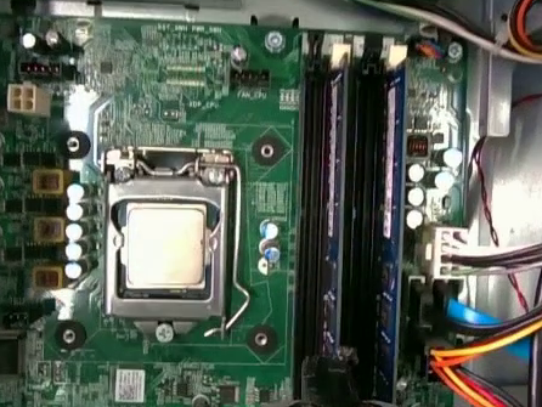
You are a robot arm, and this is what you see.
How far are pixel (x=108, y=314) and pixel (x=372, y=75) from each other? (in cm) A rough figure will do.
They're about 14 cm apart.

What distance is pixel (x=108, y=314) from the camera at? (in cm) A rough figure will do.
It's about 19 cm away.

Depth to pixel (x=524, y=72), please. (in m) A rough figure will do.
The camera is 0.20 m from pixel (x=524, y=72).

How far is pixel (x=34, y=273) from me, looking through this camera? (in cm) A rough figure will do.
Approximately 19 cm.

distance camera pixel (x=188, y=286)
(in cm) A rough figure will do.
Maybe 19 cm.

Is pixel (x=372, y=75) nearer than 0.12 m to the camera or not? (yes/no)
No.

